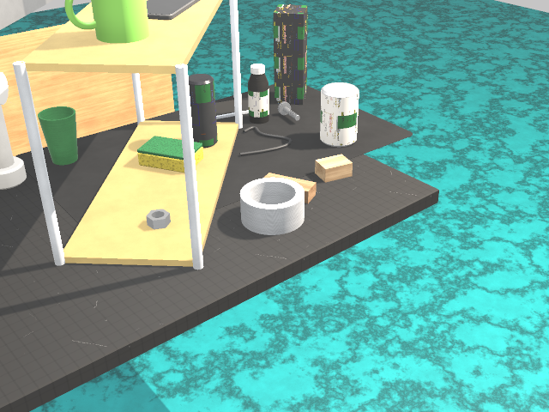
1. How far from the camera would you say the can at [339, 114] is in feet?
About 4.4 feet.
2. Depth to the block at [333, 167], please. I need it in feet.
4.1 feet or so.
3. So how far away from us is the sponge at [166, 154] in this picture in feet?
Around 4.1 feet.
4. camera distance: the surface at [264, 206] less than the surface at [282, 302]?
Yes
